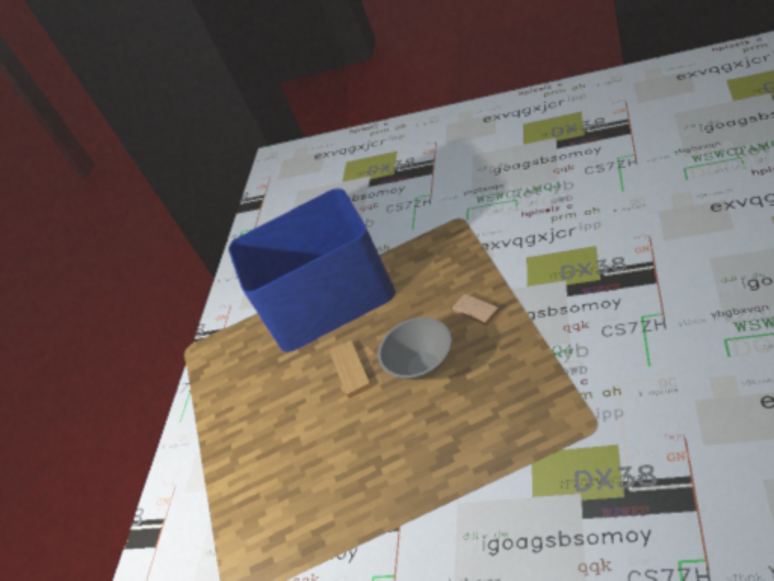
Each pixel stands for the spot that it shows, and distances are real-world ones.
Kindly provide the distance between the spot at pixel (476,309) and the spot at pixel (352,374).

7 in

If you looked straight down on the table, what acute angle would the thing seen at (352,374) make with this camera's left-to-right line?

71°

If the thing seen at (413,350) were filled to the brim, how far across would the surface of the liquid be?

3 in

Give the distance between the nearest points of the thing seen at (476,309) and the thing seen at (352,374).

5 in

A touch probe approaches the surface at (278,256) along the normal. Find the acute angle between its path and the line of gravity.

90°

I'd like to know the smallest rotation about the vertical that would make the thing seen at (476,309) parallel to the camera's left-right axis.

43°

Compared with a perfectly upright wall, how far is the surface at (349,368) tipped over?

90°

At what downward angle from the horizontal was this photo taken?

42°

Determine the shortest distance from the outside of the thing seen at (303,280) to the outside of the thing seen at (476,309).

4 in

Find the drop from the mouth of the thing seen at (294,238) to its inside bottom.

5 in

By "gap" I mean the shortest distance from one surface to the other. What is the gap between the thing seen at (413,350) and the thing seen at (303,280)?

3 in

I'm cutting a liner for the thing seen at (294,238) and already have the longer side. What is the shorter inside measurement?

5 in

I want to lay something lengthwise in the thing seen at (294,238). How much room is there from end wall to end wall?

7 in

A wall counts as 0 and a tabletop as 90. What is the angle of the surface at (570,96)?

90°

